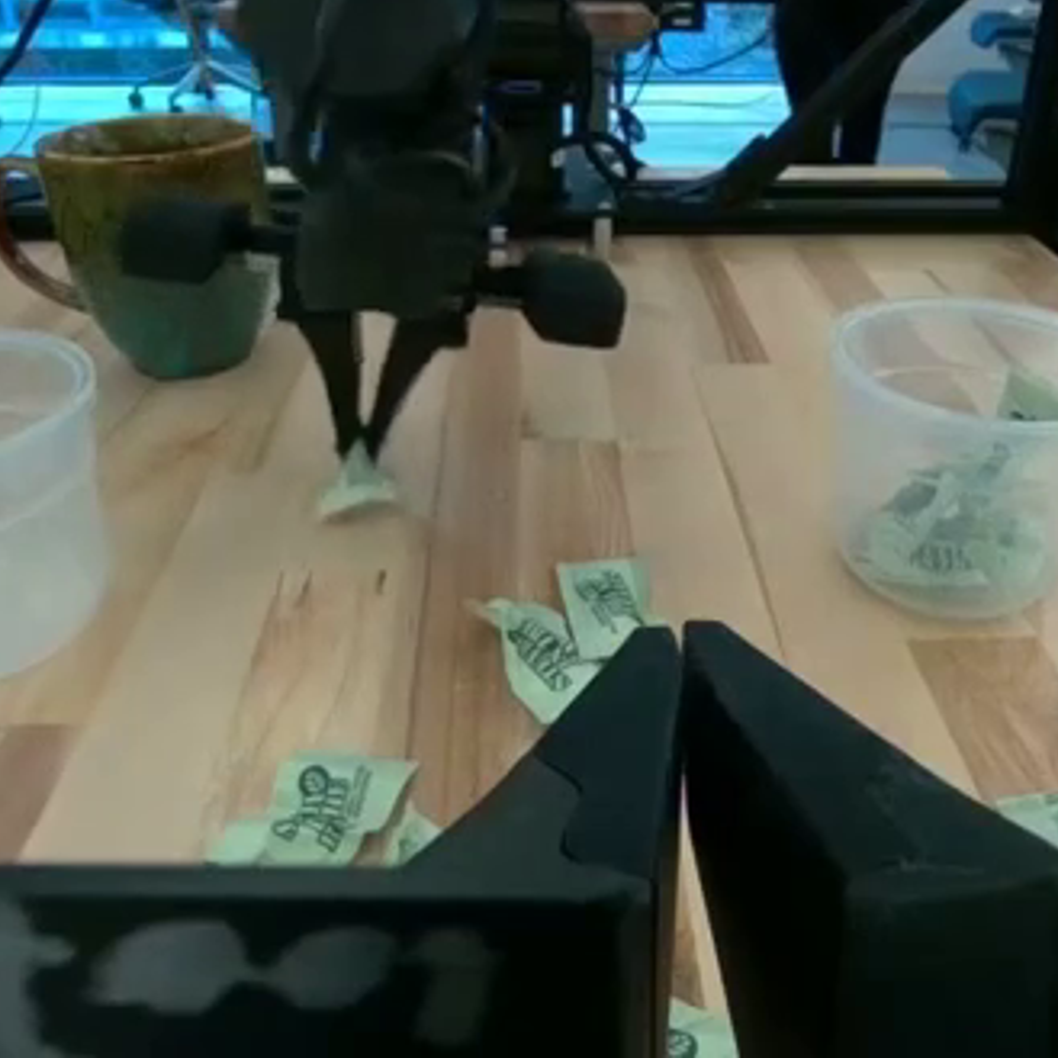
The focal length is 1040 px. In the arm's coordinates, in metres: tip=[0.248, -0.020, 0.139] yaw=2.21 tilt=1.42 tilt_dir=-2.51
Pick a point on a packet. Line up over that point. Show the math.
Packet: at (355, 493)
Going straight down, the gripper lands: below the image
Error right in the image ≈ -0.107 m
Error up in the image ≈ 0.298 m
Image right, in the arm's axes = (cos(yaw), sin(yaw)) = (cos(2.21), sin(2.21)) = (-0.597, 0.803)
Image up, in the arm's axes = (-sin(yaw), cos(yaw)) = (-0.803, -0.597)
Move = error right × image right + error up × image up = -0.107 × (-0.597, 0.803) + 0.298 × (-0.803, -0.597) = (-0.175, -0.264) m
Target = tip + move = (0.248, -0.020) + (-0.175, -0.264) = (0.073, -0.284) m
Distance to move = √((-0.175)² + (-0.264)²) = 0.317 m
Already lined up (within 0.02 m)? 0.317 ≥ 0.02, so no
